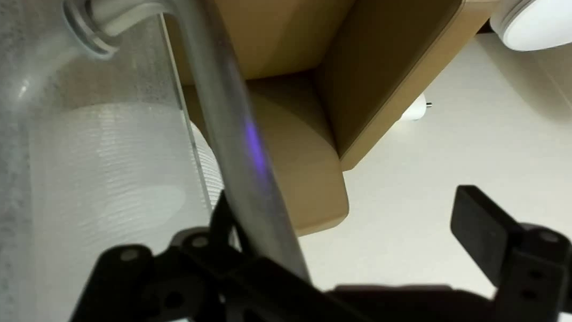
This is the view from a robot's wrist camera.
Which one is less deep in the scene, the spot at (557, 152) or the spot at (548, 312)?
the spot at (548, 312)
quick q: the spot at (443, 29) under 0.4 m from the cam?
no
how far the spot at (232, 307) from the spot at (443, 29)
around 0.684 m
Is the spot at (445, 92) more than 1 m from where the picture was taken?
yes
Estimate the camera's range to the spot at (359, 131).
around 0.906 m
